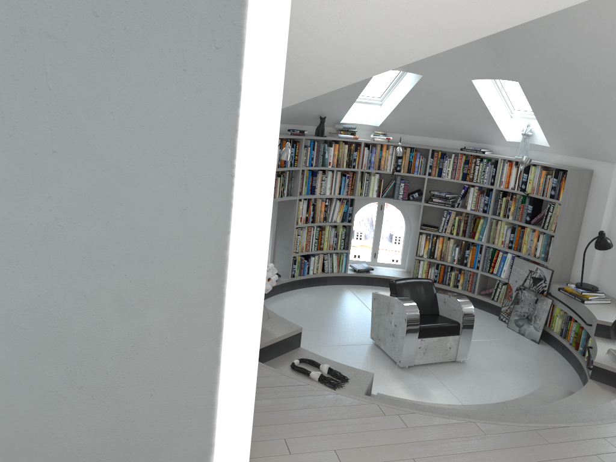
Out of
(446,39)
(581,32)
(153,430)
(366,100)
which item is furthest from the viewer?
(366,100)

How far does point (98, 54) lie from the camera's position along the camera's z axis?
1.84 m

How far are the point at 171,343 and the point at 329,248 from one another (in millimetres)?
5302

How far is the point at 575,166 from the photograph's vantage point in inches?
251

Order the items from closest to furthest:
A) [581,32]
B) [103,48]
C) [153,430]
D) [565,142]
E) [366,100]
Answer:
[103,48] < [153,430] < [581,32] < [565,142] < [366,100]

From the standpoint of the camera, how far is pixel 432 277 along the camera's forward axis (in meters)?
7.52

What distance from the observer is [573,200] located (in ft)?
20.2

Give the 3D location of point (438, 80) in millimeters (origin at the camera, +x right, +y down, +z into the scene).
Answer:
(1545, -1584, 6299)

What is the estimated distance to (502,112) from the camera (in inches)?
265

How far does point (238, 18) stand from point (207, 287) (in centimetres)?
104

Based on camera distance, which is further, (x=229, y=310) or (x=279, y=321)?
(x=279, y=321)

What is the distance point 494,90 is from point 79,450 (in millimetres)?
5914

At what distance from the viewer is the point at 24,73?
70.3 inches

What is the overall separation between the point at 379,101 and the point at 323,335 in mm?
3293

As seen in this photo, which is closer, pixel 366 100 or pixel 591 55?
pixel 591 55

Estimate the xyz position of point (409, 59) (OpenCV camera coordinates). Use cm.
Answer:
(64, -98, 336)

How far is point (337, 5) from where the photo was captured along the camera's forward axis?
9.03 feet

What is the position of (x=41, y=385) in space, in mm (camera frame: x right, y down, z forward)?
(-1021, 653, 2045)

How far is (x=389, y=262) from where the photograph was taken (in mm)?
22971

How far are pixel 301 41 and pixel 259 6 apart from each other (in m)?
1.20

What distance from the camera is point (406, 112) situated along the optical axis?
7022mm

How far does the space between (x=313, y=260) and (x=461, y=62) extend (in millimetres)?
3139

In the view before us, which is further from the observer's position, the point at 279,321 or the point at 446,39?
the point at 279,321
